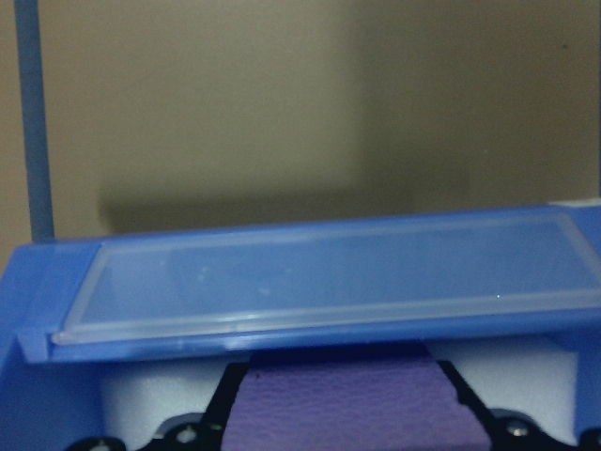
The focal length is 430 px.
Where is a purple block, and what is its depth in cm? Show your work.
Position in the image: (418, 396)
Edge pixels: (235, 403), (457, 403)
Apparent span = 457 − 235 = 222 px
Physical span ≈ 6.1 cm
Distance from the camera = focal length × physical span ÷ apparent span = 430 × 6.1 ÷ 222 = 11.8 cm
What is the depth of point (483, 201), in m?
0.183
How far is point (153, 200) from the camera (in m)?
0.188
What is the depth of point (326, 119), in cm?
18.2
